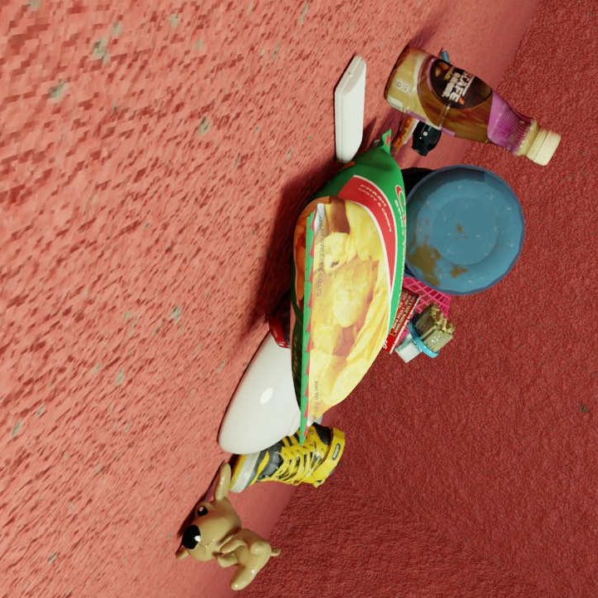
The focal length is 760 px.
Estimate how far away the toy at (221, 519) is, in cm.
88.2
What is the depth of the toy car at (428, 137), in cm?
111.0
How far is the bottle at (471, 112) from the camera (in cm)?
71.7
